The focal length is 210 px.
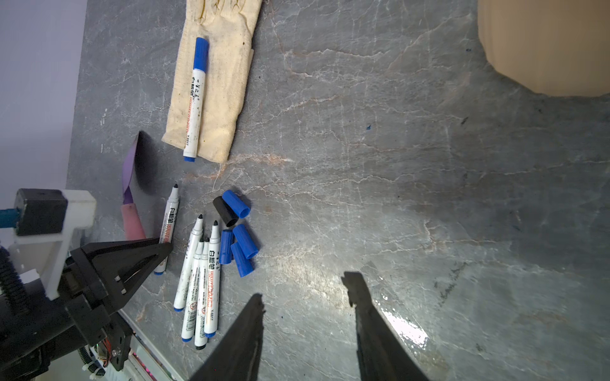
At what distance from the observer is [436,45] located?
0.158m

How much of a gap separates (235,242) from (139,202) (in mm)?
218

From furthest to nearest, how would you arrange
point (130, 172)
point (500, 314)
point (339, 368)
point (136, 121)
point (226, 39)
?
point (136, 121), point (130, 172), point (226, 39), point (339, 368), point (500, 314)

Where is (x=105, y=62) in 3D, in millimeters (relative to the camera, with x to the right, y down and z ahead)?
(-397, -220, 415)

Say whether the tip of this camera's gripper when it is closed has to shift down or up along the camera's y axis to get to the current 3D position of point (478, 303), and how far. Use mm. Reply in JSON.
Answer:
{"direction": "down", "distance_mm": 25}

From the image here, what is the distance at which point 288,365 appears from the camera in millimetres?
210

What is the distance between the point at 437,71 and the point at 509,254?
126mm

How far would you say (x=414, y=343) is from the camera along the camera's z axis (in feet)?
0.528

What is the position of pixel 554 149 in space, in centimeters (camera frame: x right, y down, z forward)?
(14.8, -1.9, 12.9)

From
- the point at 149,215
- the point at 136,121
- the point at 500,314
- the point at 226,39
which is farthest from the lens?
the point at 136,121

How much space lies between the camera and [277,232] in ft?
0.721

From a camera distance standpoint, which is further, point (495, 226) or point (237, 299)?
point (237, 299)

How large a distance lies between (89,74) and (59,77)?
95mm

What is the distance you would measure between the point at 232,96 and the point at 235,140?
0.146ft

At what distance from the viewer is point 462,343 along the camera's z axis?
14.8 centimetres

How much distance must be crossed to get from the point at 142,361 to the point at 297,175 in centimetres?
38.7

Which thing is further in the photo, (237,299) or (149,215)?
(149,215)

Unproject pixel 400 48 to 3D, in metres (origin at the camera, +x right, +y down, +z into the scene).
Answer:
(0.073, -0.100, 0.170)

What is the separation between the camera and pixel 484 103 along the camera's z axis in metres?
0.145

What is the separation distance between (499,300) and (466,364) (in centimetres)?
4.9

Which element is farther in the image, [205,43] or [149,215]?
[149,215]

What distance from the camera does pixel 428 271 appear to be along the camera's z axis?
15.8 cm

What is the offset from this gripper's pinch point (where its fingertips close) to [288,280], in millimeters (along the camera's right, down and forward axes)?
(-19, 40, 118)

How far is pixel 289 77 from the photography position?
0.710 feet

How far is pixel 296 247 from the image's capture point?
0.209 meters

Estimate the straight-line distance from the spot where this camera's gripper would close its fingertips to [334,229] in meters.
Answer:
0.101

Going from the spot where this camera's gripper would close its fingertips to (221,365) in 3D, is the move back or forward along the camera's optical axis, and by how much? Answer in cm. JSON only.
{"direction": "back", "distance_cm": 3.0}
